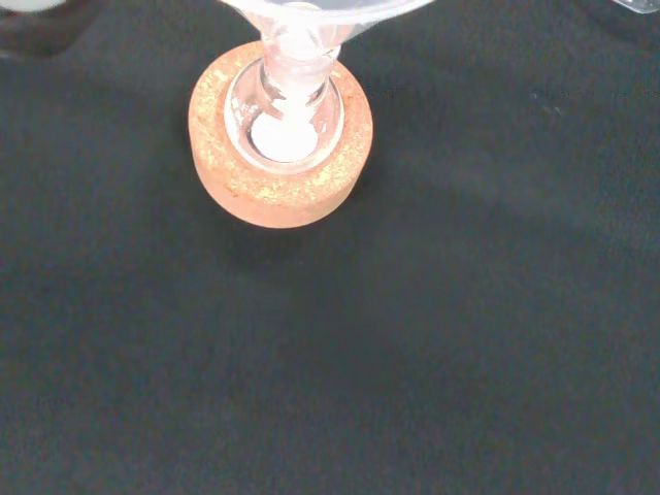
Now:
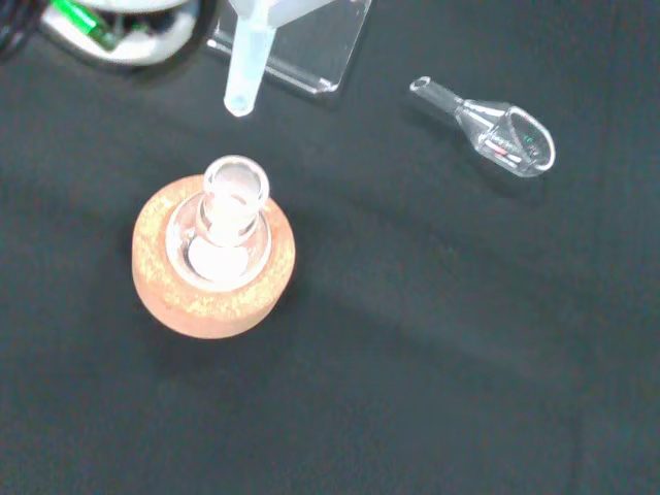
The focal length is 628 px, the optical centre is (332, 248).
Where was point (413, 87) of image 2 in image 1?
out of view
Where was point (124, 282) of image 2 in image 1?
[186, 169]
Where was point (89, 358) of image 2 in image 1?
[158, 255]
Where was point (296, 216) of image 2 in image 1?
[372, 84]
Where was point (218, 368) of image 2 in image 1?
[296, 260]
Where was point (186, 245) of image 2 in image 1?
[247, 124]
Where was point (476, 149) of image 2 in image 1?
out of view
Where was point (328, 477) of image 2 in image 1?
[425, 370]
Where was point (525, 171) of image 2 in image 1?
[644, 7]
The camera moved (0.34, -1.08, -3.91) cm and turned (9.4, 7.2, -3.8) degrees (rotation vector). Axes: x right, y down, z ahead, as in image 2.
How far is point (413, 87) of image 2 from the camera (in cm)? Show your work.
Same point in image 1: out of view, so can't triangulate
Depth ≈ 43.0 cm
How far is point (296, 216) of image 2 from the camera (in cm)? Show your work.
Same point in image 1: (372, 84)
Lens distortion: small
With the camera's turn undone = (372, 84) rotated by (-9.4, -7.2, 3.8) degrees = (300, 191)
Disparity in y = 191 - 216 = -25 px
Pixels from centre = 191 - 248 = -57 px
Depth = (focal length × move down - pixels from centre × move ahead) / disparity = (628 × (-1.08) - (-57) × (-3.91)) / (-25) = (-678.24 - 222.87) / (-25) = -901.11 / (-25) = 36.0 cm
